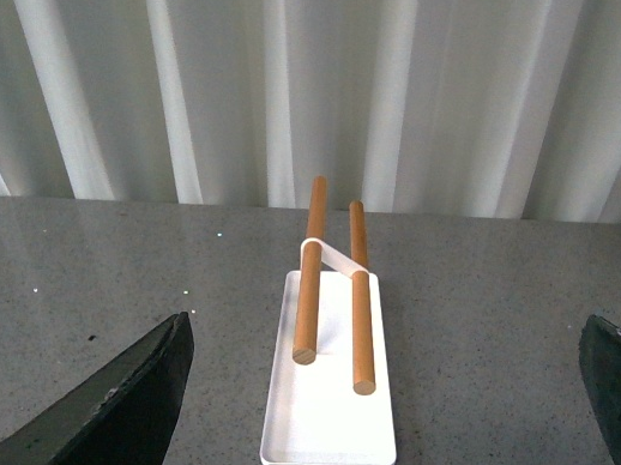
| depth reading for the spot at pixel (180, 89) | 62 centimetres |
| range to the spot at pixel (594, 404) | 9 centimetres |
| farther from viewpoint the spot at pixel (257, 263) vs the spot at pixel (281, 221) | The spot at pixel (281, 221) |
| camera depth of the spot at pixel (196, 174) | 70 centimetres |
